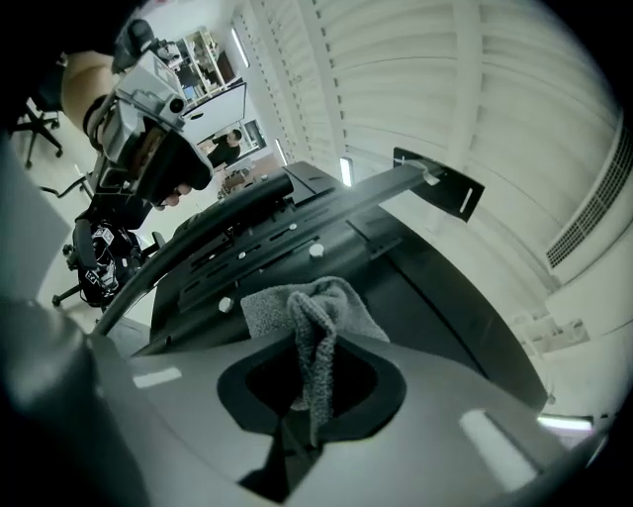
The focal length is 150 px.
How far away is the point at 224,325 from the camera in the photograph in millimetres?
111

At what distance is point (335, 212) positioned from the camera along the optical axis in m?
0.220

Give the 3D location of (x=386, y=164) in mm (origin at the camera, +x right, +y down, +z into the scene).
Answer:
(847, -1098, 1597)

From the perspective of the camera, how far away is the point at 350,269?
0.418 ft

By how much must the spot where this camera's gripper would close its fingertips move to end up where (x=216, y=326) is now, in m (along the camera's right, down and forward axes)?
(-0.083, 0.011, 0.004)

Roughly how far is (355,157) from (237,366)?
255.3cm

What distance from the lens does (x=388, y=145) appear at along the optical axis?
138.6 centimetres

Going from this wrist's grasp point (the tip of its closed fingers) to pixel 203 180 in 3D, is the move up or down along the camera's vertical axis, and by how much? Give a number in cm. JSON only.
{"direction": "up", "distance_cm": 11.8}

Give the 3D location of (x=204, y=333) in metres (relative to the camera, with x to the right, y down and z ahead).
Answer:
(-0.103, 0.072, 0.108)

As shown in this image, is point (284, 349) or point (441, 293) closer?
point (284, 349)

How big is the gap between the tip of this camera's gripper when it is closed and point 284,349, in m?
0.030

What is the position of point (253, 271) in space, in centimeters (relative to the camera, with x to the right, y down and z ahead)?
(-8.6, 2.4, 19.3)

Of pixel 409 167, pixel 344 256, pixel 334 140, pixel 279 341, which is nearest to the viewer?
pixel 279 341

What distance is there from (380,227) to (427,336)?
23.2 centimetres

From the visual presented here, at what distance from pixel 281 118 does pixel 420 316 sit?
512.2 centimetres

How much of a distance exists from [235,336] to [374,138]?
7.061ft

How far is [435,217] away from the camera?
1.249m

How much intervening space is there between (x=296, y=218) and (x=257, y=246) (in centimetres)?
7.5

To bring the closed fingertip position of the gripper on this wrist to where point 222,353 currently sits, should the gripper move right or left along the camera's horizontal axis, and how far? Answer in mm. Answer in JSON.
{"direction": "left", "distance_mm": 37}

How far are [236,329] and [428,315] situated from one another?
253 mm

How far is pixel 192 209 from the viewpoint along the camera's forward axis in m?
2.477

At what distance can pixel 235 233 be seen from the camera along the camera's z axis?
0.842ft

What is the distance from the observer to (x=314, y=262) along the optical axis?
125 millimetres

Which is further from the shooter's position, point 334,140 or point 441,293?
point 334,140

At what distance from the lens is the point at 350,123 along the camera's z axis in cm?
163.2

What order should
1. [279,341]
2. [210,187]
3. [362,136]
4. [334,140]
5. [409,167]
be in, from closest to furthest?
1. [279,341]
2. [409,167]
3. [362,136]
4. [334,140]
5. [210,187]
